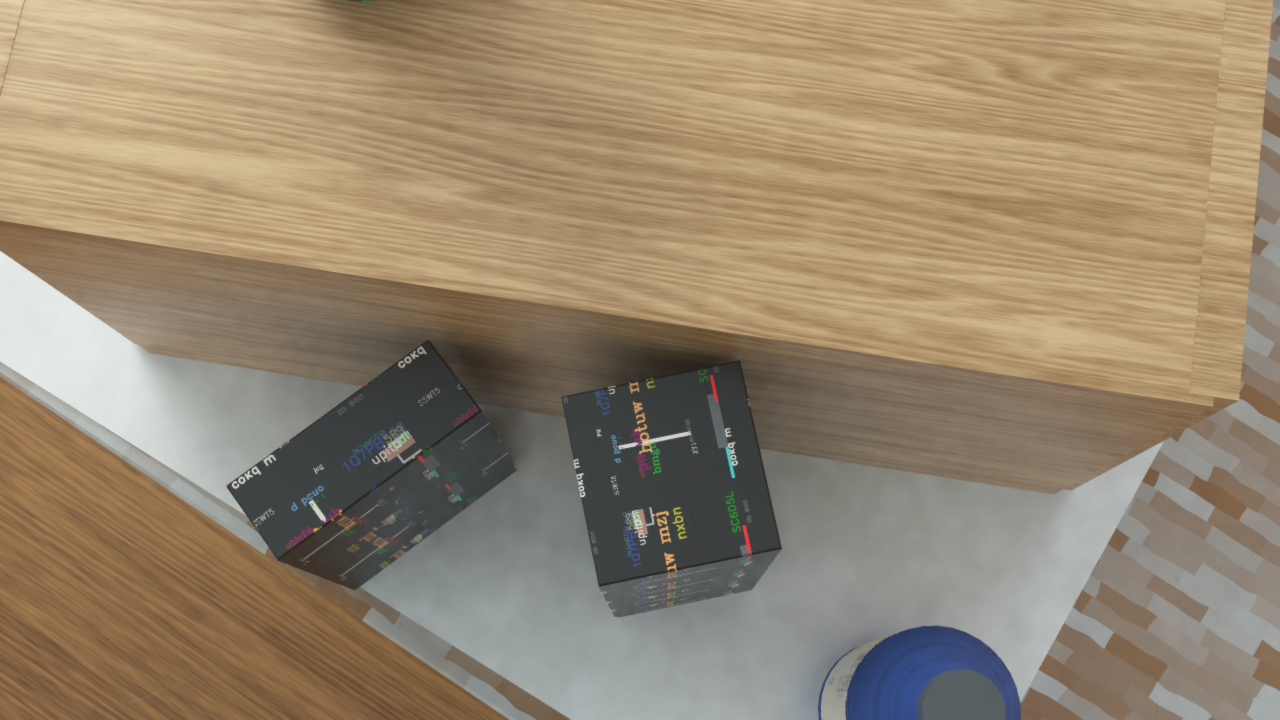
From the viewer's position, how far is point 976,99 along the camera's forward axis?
59.9cm

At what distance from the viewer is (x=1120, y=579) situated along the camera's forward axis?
31.54 inches

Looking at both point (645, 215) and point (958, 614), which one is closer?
point (645, 215)

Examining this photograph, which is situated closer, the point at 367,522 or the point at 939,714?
the point at 939,714

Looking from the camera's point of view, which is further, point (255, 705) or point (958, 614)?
point (255, 705)

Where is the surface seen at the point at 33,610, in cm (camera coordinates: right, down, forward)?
(-57.3, 23.7, 153.3)

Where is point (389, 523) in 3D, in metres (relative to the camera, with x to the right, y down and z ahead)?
(-0.111, 0.073, 0.721)

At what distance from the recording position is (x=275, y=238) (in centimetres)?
59.2

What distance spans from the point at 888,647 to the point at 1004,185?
0.190m

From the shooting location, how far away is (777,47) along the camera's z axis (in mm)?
605

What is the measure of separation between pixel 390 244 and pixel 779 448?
28.1 centimetres

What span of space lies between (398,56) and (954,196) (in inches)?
8.35

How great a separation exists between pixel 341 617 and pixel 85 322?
0.741m

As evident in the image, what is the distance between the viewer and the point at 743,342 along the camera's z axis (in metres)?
0.594

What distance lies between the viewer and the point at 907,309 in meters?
0.583

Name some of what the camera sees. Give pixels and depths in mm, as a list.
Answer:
- box (672, 488): 600 mm

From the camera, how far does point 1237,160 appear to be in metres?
0.592

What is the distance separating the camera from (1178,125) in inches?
23.46
